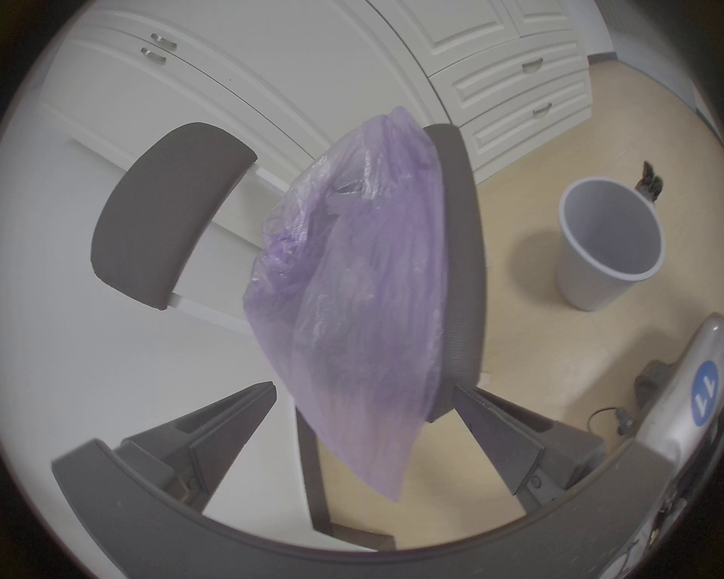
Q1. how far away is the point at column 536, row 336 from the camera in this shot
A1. roughly 0.38m

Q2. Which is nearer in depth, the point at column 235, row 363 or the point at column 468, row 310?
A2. the point at column 468, row 310

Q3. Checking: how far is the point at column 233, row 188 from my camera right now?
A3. roughly 0.34m

